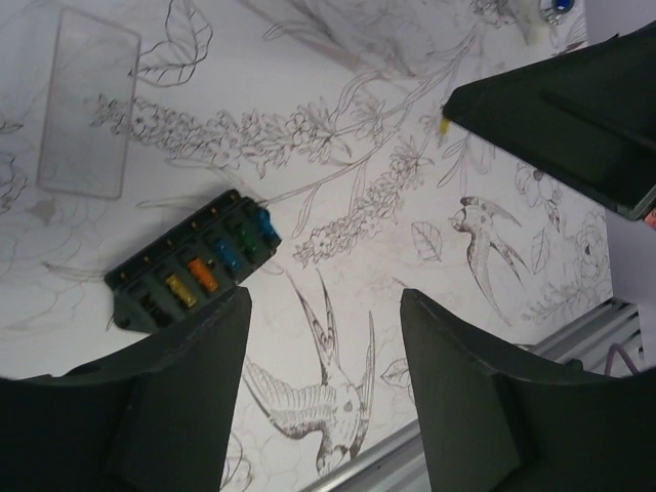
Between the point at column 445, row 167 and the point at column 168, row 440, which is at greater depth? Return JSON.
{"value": "point at column 445, row 167"}
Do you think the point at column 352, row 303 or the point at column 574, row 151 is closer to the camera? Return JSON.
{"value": "point at column 574, row 151"}
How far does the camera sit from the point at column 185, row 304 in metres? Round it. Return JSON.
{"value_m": 0.22}
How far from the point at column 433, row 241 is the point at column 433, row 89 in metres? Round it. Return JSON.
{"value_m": 0.14}
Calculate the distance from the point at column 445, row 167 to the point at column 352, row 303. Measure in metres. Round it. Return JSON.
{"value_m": 0.17}
